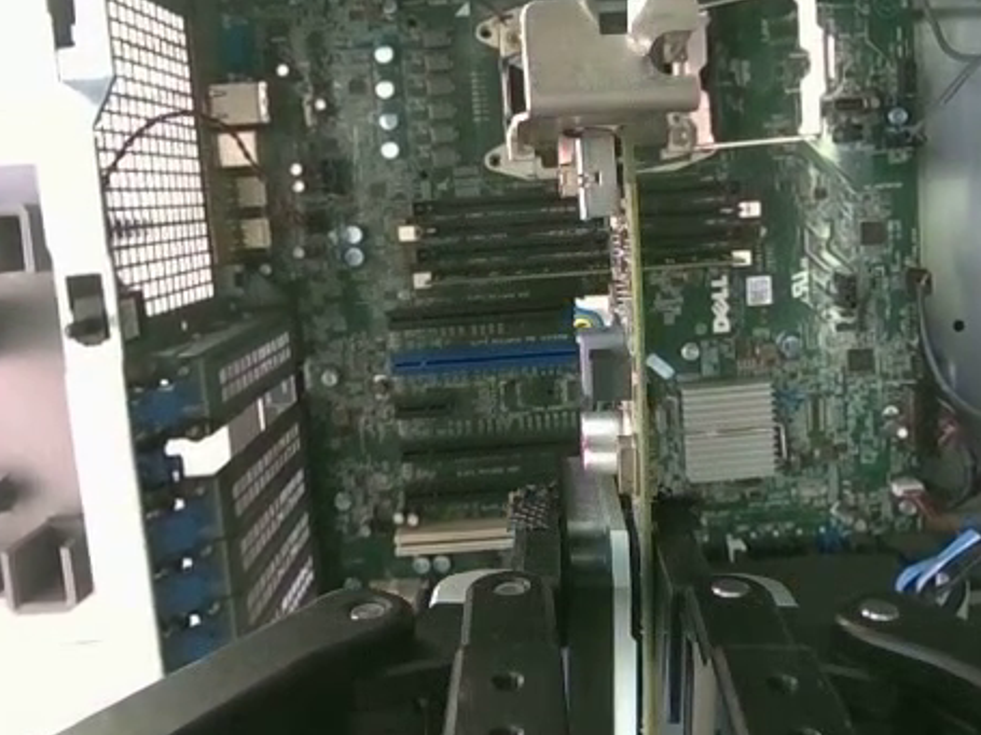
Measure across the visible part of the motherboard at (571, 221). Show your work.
True size ≈ 30.1 cm
Endpoints: (237, 249), (913, 193)
Size in the image = sqrt((913 - 237)^2 + (249 - 193)^2) = 678 px
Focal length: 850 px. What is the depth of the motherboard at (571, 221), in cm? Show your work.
Distance = focal length * true size / size in the image = 850 * 30.1 / 678 = 37.7 cm
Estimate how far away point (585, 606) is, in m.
0.126
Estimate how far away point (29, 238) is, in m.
0.353
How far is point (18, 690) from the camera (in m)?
0.419
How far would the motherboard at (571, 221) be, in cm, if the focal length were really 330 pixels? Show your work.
Distance = focal length * true size / size in the image = 330 * 30.1 / 678 = 14.7 cm
